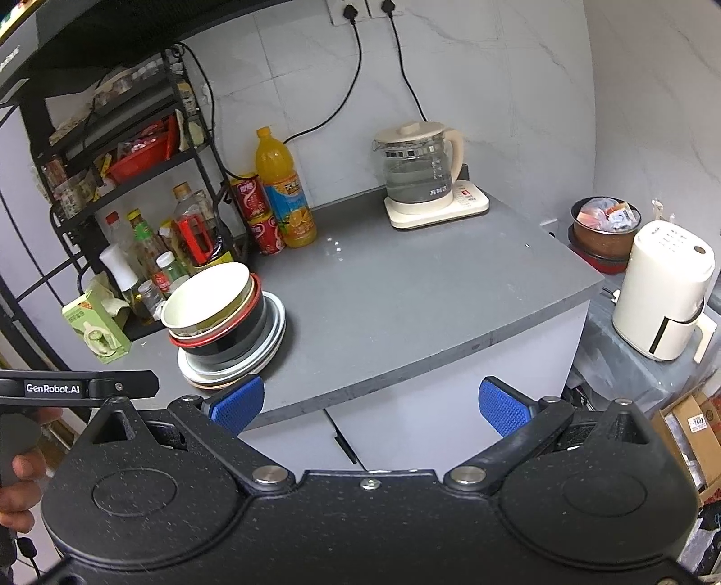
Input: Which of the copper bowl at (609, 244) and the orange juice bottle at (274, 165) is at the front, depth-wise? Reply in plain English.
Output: The orange juice bottle is closer.
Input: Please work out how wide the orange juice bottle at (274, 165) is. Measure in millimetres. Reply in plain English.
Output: My estimate is 76 mm.
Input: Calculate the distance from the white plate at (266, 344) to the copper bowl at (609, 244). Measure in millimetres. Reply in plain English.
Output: About 868 mm apart.
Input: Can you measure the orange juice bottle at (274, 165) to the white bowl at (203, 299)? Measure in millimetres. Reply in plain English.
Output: Approximately 317 mm.
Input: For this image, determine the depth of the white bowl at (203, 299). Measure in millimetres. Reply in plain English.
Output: 481 mm from the camera.
